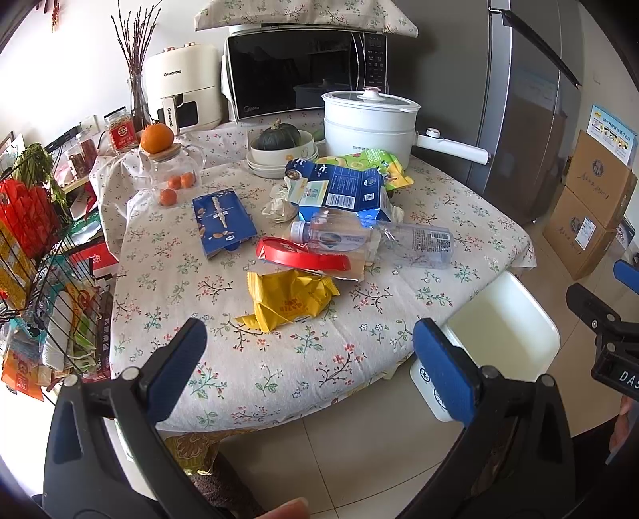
Q: Is the point at [201, 76] less than 50 inches away from where the picture was taken?
a) Yes
b) No
A: a
Q: Say how much deeper the point at [288, 304] sits than the point at [453, 392].
a) 18.2 inches
b) 8.4 inches
A: b
Q: What's the difference between how far the point at [426, 119] is and how far the point at [407, 107] is from the camera?
a) 10.8 inches
b) 5.5 inches
A: a
